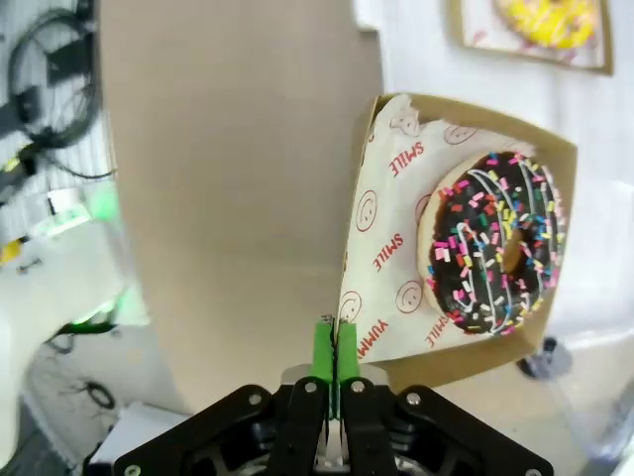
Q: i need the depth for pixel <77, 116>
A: Approximately 425mm.
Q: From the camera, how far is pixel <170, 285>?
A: Estimated at 340mm.
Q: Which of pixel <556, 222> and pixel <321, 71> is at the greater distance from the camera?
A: Pixel <321, 71>, it's more distant.
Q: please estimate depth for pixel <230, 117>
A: Roughly 275mm from the viewpoint.
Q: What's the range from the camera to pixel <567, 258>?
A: Its depth is about 274mm.
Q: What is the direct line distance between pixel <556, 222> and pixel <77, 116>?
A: Looks like 580mm.
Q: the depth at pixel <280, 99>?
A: Around 266mm.
